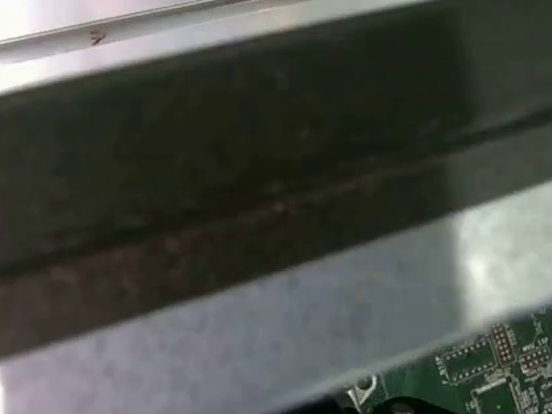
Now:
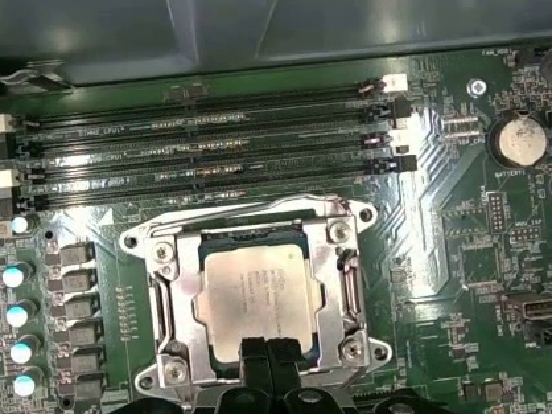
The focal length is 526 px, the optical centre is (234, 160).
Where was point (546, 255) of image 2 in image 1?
out of view
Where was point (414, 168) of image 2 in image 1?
hidden
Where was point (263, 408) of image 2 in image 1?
on the gripper
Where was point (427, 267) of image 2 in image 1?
out of view
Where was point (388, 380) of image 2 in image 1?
out of view
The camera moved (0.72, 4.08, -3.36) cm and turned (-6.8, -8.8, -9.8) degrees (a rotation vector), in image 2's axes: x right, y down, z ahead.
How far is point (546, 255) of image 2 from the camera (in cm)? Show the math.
Same point in image 1: out of view, so can't triangulate
Depth by eye ≈ 21.5 cm
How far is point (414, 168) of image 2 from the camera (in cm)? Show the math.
Same point in image 1: hidden, so can't triangulate
Depth by eye ≈ 20.3 cm
